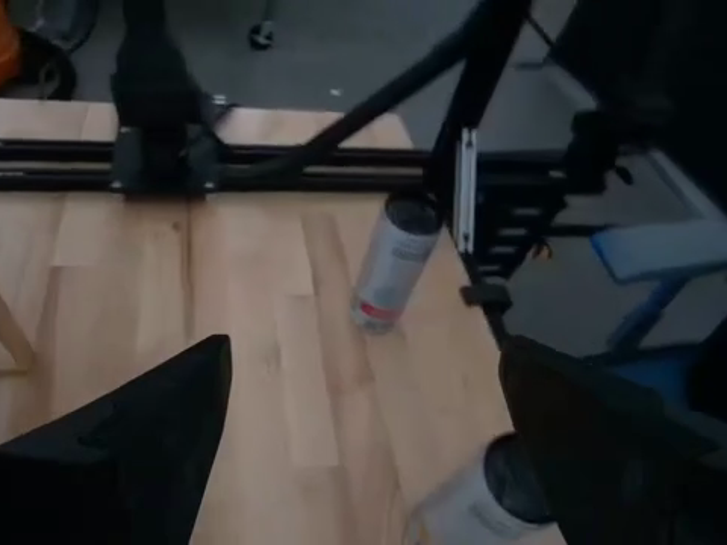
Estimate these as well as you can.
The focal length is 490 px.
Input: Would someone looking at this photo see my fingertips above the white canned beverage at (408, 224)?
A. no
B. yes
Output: A
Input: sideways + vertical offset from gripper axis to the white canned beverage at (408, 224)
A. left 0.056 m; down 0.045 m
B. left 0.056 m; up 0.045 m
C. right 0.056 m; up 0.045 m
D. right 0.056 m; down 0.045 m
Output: D
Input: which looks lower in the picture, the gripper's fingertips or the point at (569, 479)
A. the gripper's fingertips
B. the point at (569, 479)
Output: B
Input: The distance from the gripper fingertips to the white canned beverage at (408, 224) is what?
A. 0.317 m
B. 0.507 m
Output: A
